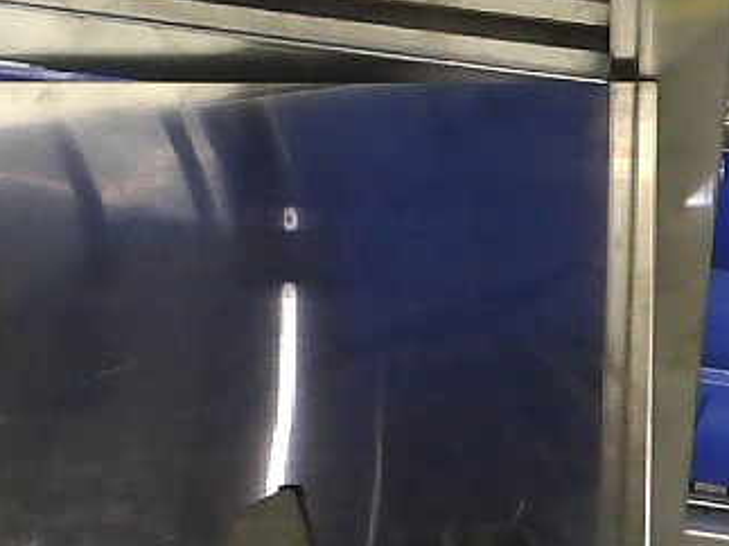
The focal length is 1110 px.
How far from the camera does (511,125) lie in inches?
23.38

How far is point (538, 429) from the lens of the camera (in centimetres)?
44.3

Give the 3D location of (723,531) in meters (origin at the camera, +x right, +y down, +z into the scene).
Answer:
(0.351, 0.253, 1.059)

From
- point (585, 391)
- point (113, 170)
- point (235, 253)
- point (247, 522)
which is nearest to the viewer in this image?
point (247, 522)

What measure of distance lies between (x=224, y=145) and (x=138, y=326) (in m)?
0.135

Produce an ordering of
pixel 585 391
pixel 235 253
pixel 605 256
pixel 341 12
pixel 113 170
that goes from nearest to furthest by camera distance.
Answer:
pixel 585 391, pixel 605 256, pixel 235 253, pixel 113 170, pixel 341 12

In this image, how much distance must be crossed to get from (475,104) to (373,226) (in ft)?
0.351

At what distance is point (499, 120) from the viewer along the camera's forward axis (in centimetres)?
59.7

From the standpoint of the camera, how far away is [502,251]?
52.4 centimetres

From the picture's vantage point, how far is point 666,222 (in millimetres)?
650

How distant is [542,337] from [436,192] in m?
0.114

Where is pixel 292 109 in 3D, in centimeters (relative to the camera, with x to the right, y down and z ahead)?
(-3.9, -9.1, 63.2)

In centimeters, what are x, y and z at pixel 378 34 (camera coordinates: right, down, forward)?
(0.9, -13.7, 65.3)

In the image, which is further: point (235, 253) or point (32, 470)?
point (235, 253)

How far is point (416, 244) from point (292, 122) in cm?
12.7

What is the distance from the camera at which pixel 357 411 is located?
0.465 m

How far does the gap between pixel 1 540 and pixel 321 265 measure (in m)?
0.186

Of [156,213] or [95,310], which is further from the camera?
[156,213]

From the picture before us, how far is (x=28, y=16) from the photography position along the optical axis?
0.683m

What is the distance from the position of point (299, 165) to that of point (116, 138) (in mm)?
109

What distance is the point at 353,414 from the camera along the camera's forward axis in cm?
46.5

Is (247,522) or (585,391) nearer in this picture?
(247,522)

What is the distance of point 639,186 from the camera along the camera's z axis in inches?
21.35
